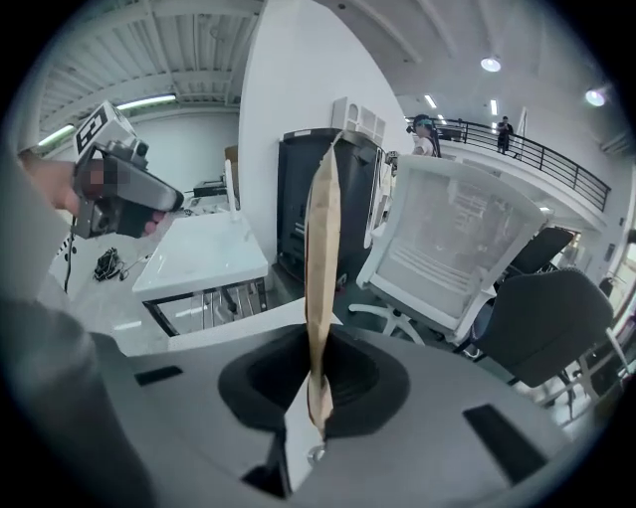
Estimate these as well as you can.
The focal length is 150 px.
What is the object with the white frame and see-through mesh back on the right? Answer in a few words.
An office chair
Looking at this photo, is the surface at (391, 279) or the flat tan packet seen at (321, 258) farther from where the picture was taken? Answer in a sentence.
The surface at (391, 279) lies farther out.
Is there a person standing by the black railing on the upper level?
Yes, a person in dark clothes is standing by the railing on the upper level.
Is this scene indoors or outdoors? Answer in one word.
Indoors
